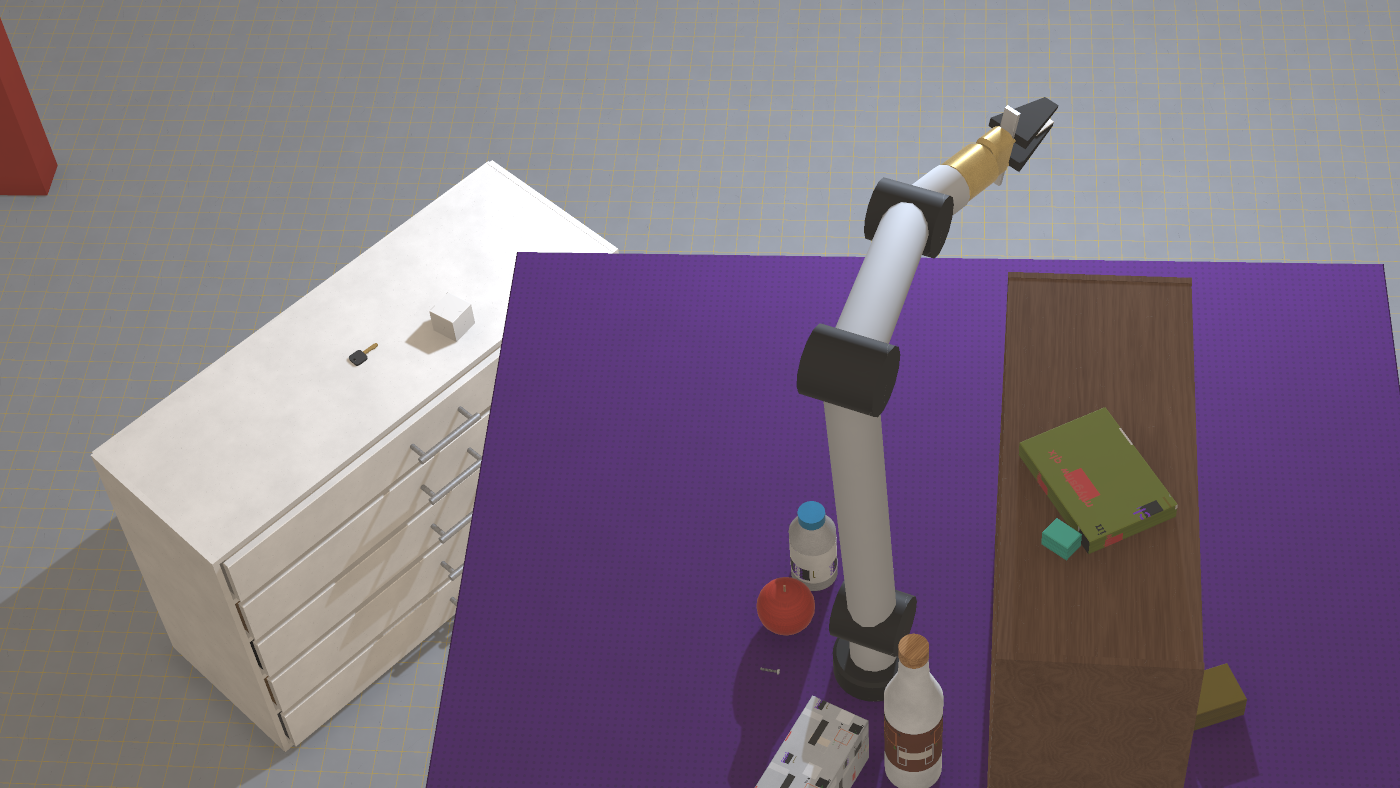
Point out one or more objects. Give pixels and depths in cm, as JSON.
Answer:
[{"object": "box", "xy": [1097, 480], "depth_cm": 216.3}]

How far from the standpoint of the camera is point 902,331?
291.4 cm

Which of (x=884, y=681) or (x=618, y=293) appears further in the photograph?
(x=618, y=293)

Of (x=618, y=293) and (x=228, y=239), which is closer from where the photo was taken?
(x=618, y=293)

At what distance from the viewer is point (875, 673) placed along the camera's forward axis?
2.571m

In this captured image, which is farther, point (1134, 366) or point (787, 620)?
point (787, 620)

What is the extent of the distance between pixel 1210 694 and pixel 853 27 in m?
2.205

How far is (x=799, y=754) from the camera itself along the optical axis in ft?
8.098

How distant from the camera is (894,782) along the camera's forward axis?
252.0 cm

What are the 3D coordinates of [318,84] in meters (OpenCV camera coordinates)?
(-0.710, -0.576, 4.479)

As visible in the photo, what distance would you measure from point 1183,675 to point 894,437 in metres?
0.795

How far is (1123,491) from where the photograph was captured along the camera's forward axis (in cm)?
215.3

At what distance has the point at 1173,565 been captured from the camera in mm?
2124

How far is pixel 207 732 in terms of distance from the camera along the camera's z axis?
3603 mm

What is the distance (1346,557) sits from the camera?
2666 mm

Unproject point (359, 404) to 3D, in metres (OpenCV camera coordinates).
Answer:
(-0.475, 0.015, 3.354)

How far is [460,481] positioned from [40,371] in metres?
1.016

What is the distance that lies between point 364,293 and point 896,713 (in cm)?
135.4
